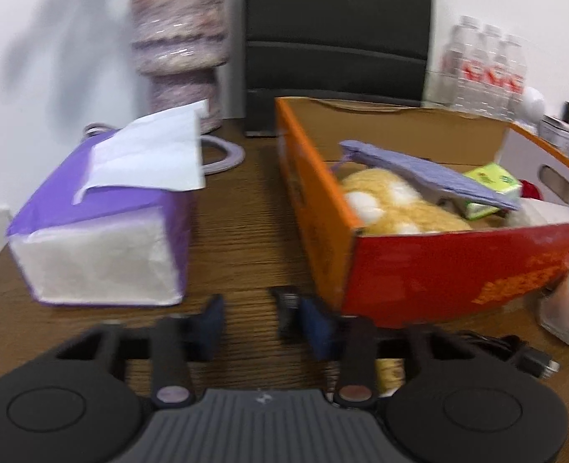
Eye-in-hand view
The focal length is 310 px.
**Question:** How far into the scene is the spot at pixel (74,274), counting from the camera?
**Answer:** around 143 millimeters

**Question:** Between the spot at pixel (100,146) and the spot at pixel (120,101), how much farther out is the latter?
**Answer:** around 289 millimeters

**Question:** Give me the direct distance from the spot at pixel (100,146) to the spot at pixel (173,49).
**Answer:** around 228 millimeters

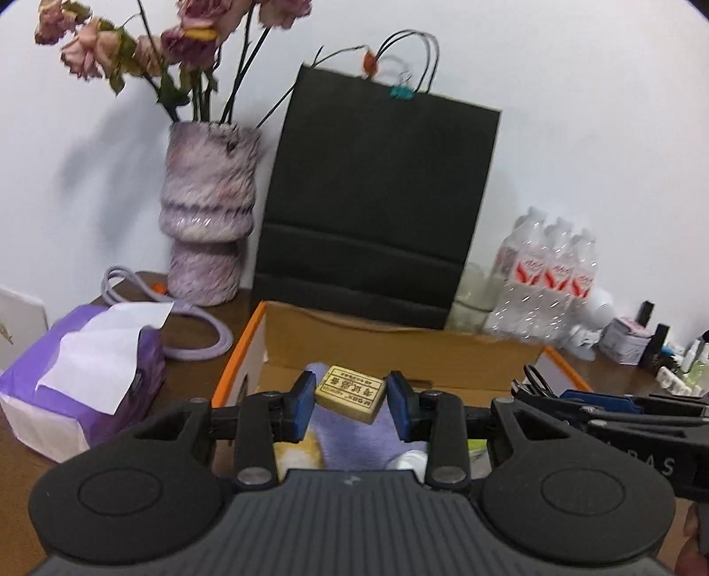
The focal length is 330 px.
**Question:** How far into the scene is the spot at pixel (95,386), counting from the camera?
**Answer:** around 156 millimeters

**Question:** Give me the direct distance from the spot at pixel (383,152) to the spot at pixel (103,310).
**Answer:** around 339 millimeters

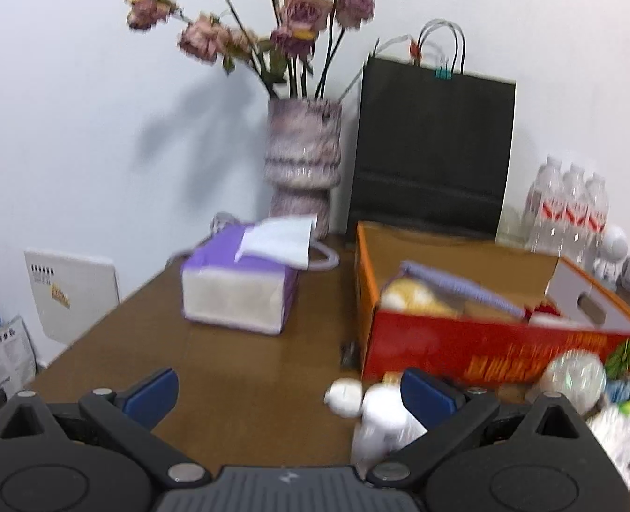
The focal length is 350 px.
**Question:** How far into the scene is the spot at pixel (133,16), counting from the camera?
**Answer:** around 390 millimeters

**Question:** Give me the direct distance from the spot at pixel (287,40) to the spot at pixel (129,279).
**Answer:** around 709 millimeters

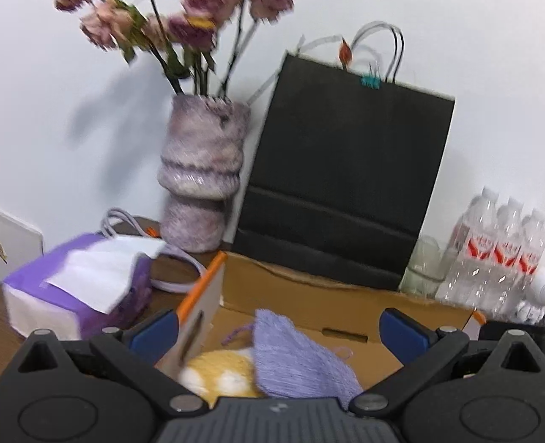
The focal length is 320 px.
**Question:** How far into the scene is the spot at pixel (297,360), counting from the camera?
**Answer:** around 223 millimeters

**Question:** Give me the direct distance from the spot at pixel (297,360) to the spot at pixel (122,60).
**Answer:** around 657 millimeters

